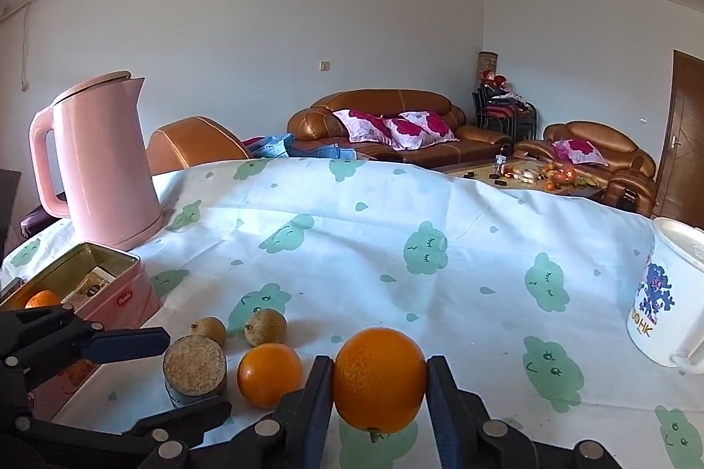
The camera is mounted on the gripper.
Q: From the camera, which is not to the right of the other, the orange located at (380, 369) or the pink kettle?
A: the pink kettle
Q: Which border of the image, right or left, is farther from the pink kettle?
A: right
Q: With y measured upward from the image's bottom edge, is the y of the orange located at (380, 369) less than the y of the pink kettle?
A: yes
